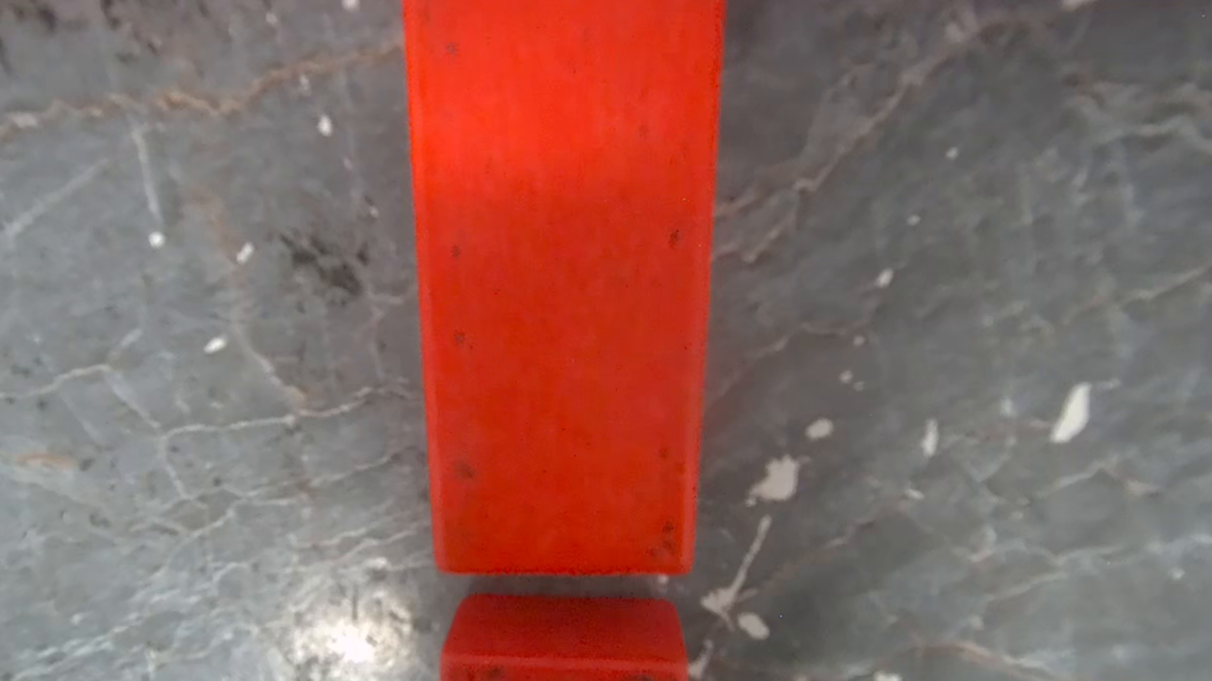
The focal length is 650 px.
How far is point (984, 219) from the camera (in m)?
0.077
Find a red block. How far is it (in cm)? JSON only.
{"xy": [564, 19], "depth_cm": 6.0}
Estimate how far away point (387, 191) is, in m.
0.078
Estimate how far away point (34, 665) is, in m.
0.096
